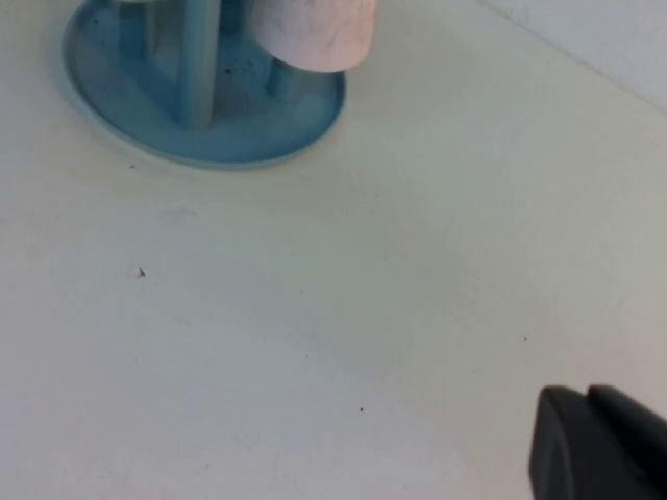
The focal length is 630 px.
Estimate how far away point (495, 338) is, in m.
0.388
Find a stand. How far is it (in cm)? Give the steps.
Pixel: (303, 119)
Edge pixels: (69, 83), (345, 83)
Size in the image = 345 - 69 = 276 px
Real size: about 18.9 cm
Distance = focal length * real size / size in the image = 630 * 18.9 / 276 = 43.1 cm
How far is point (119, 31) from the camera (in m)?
0.421
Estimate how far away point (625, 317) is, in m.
0.425
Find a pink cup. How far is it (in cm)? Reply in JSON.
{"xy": [319, 32], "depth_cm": 36.1}
